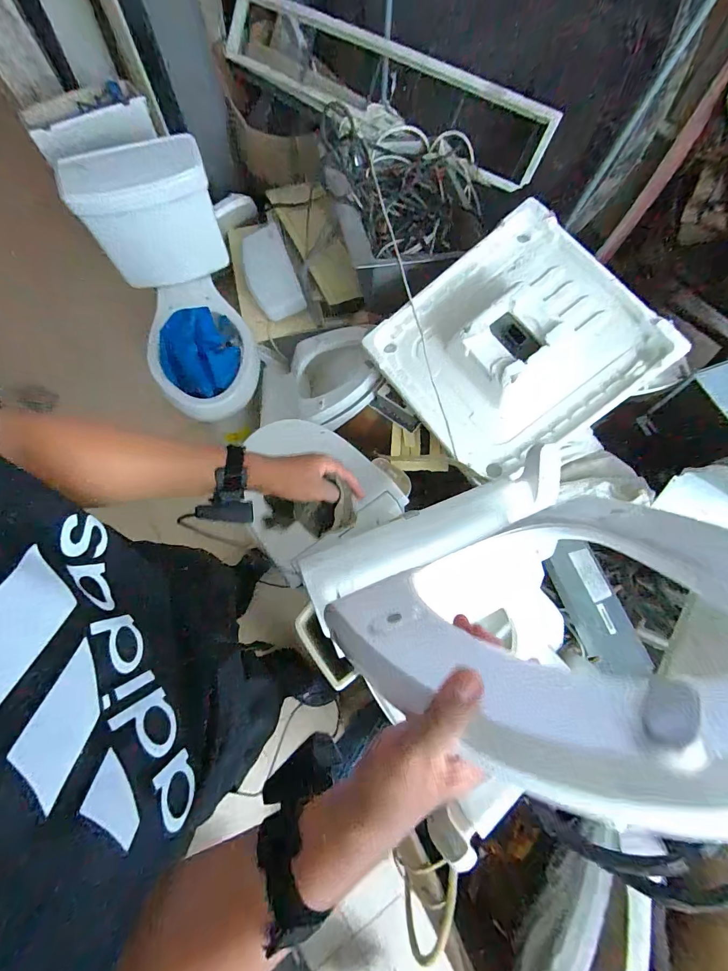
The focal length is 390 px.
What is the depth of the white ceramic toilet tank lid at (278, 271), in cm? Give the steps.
Edge pixels: (253, 231), (286, 319)
Physical size ≈ 37.1 cm
Size in the image = √((286 - 253)² + (319 - 231)²) = 94 px
Distance = focal length × physical size / size in the image = 390 × 37.1 / 94 = 153.9 cm
